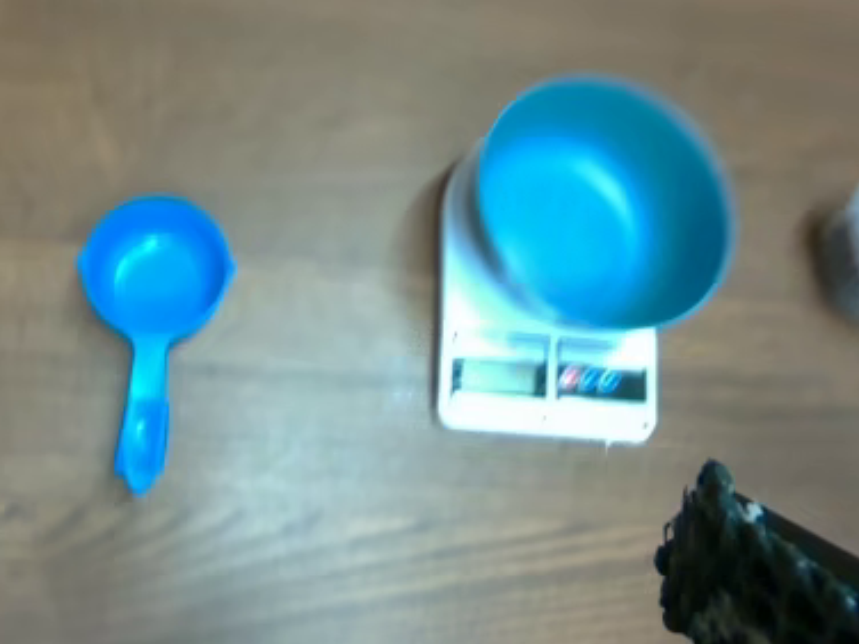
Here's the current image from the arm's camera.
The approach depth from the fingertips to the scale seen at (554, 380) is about 34 cm.
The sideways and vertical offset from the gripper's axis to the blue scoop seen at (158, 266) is 11 cm to the left and 14 cm down.
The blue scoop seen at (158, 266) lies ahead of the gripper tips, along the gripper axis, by 35 cm.
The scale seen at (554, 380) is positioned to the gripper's right.
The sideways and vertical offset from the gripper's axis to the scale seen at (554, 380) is 15 cm to the right and 22 cm down.
